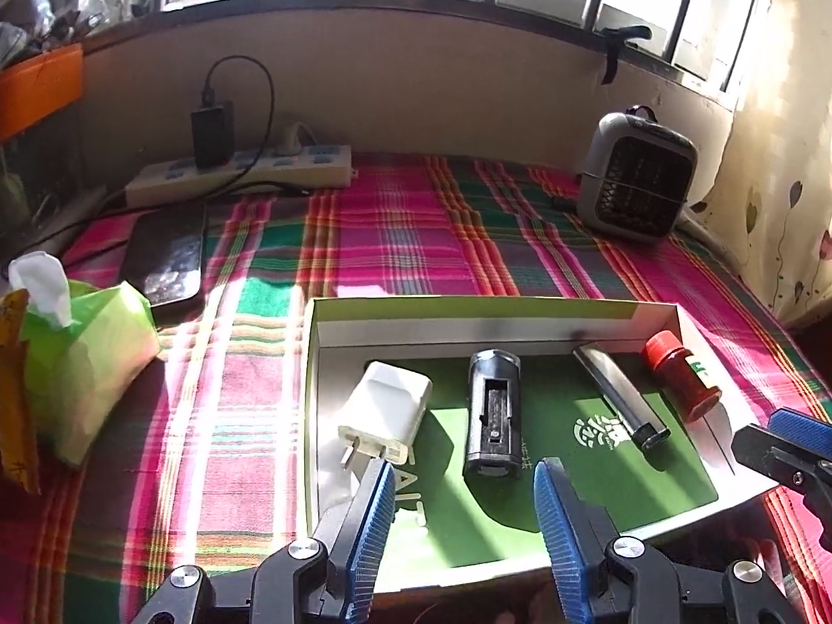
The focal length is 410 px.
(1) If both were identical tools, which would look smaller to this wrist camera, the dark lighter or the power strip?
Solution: the power strip
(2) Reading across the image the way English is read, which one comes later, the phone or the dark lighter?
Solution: the dark lighter
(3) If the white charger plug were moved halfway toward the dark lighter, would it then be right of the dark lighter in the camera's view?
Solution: no
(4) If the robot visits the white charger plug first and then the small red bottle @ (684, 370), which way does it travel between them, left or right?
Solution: right
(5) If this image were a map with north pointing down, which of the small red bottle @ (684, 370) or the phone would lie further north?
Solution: the small red bottle
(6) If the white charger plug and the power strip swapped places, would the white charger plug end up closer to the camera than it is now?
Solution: no
